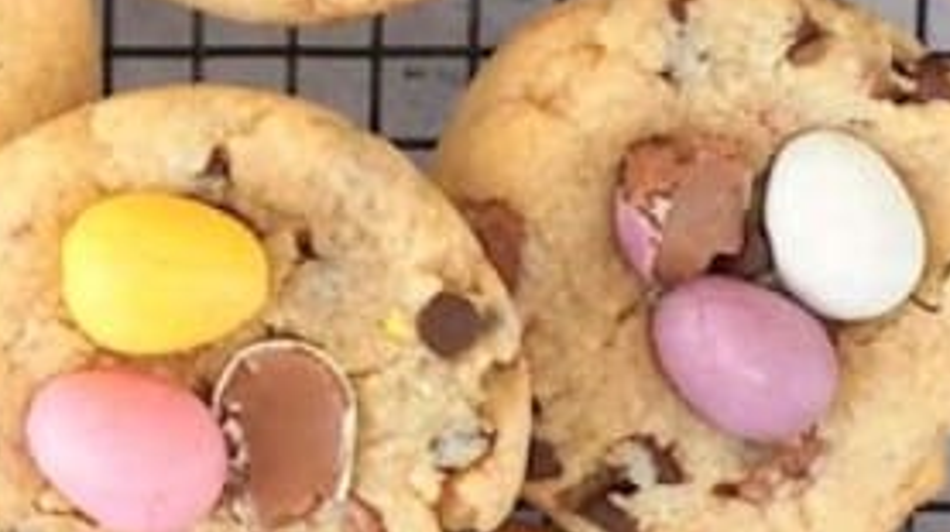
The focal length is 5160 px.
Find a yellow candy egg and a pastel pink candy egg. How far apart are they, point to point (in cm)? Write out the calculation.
Yellow candy egg: pixel (159, 272), depth ≈ 56.9 cm
Pastel pink candy egg: pixel (128, 451), depth ≈ 56.4 cm
Difference in the image plane ≈ 2.0 cm
Depth difference = 56.9 − 56.4 = 0.5 cm
Straight-line distance = √(difference in the image plane² + depth difference²) = √(2.0² + 0.5²) = 2.1 cm
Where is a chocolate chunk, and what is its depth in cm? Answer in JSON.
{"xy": [286, 434], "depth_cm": 57.4}
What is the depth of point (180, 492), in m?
0.566
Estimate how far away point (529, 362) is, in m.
0.600
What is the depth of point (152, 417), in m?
0.565
